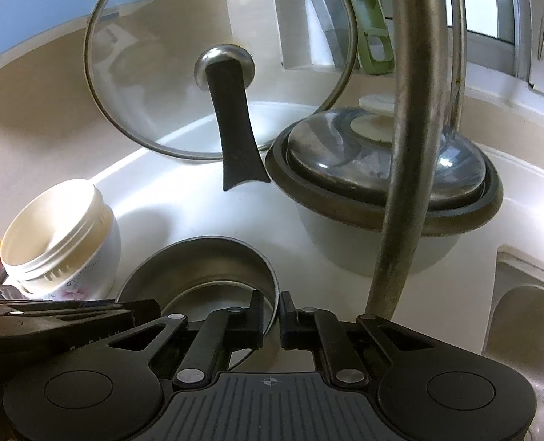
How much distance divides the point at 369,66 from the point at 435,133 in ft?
0.999

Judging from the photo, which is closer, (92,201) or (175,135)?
(92,201)

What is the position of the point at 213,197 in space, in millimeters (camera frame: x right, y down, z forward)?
(-71, -28, 325)

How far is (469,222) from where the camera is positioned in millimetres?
125

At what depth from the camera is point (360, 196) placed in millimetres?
145

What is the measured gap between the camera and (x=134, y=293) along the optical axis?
0.511 ft

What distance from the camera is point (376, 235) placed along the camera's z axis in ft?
0.521

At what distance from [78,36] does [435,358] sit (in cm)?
41.7

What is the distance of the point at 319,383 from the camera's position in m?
0.052

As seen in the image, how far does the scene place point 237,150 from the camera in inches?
11.76

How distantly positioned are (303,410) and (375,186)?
125 mm

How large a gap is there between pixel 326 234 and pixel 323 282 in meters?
0.040

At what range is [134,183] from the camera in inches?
13.67

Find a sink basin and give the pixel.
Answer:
(525, 308)

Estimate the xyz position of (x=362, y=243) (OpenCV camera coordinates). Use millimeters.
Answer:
(61, 15, 174)

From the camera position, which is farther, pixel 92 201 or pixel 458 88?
pixel 458 88

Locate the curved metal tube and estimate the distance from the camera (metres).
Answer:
(405,163), 0.076 metres

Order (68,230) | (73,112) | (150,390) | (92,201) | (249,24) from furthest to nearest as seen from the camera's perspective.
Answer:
(249,24), (73,112), (92,201), (68,230), (150,390)

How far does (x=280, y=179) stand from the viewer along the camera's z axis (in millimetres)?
176
